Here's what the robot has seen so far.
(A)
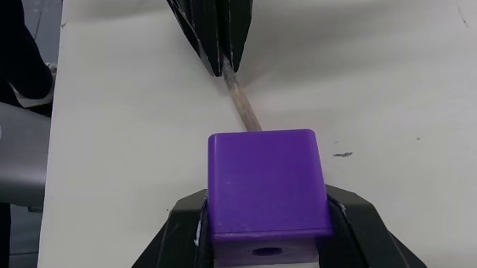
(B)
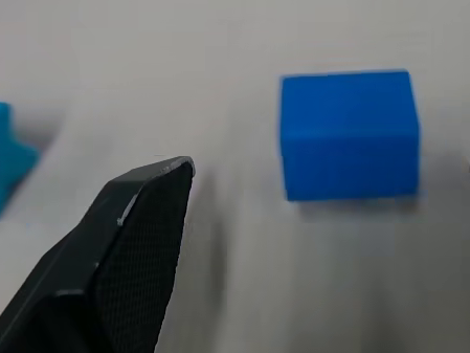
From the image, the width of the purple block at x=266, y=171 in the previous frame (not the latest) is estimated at 28 millimetres.
